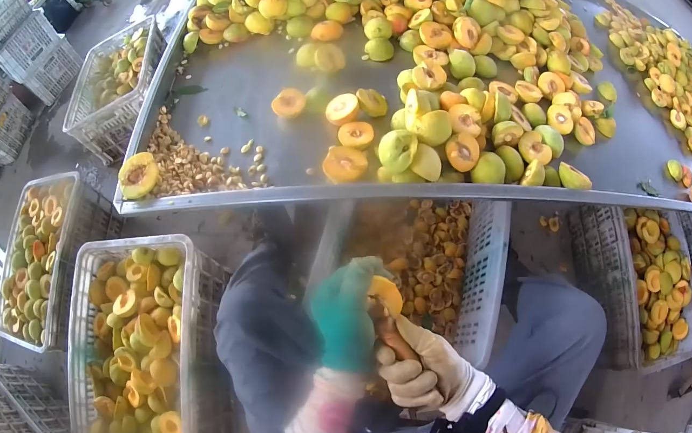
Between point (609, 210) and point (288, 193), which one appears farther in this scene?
point (609, 210)

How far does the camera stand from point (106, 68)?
3.583 feet

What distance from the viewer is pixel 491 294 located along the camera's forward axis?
59.0 centimetres

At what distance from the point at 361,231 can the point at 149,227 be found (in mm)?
696

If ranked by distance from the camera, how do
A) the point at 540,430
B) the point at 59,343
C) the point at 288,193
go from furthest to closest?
the point at 59,343 > the point at 288,193 > the point at 540,430

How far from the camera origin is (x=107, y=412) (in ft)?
1.692

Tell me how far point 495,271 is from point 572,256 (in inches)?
20.11

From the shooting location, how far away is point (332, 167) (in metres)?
0.485

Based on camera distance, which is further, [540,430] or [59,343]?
[59,343]

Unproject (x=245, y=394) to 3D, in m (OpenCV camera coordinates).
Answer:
(-0.141, 0.249, 0.403)

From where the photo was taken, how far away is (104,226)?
0.862 m

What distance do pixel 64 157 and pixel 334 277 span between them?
1.650 meters

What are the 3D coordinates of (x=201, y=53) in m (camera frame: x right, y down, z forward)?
(-0.340, -0.407, 0.683)

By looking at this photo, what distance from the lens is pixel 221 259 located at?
0.915 m

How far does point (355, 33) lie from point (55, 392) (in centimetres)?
145.5

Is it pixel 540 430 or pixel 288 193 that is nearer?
pixel 540 430

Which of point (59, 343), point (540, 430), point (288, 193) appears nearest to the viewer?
point (540, 430)

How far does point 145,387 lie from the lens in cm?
54.0

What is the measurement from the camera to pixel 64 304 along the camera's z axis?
0.657m

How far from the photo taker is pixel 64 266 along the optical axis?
2.196ft

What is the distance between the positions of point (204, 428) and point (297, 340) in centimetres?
37.6

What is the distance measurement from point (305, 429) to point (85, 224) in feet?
3.081

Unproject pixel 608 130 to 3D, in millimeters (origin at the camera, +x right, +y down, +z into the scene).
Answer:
(592, -217, 559)
